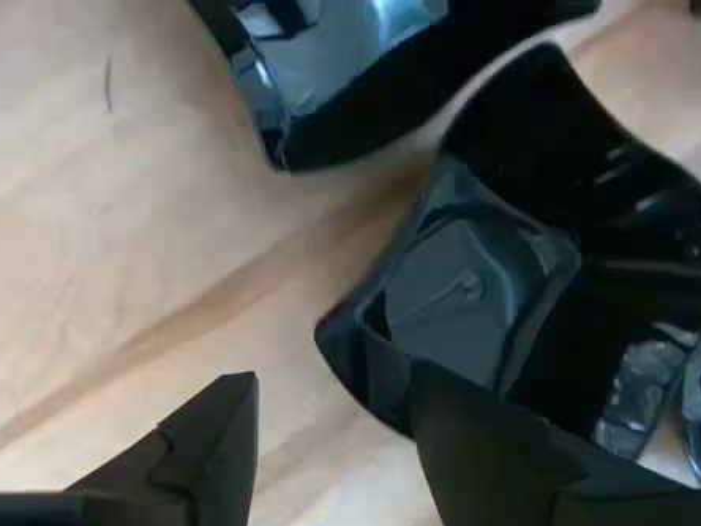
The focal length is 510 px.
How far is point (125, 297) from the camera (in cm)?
13.2
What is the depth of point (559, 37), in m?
0.150
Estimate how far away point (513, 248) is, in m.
0.134
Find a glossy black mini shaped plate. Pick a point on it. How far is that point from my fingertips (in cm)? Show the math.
Where the fingertips would meet: pixel (329, 378), depth ≈ 11.0 cm
Glossy black mini shaped plate: pixel (553, 281), depth ≈ 13.5 cm
Ahead = object depth − fingertip depth = 13.5 − 11.0 = 2.5 cm
Right of the fingertips ≈ 6.2 cm
Down from the fingertips ≈ -2.1 cm
Straight-line distance = √(ahead² + right² + down²) = √(2.5² + 6.2² + (-2.1)²) = 7.0 cm
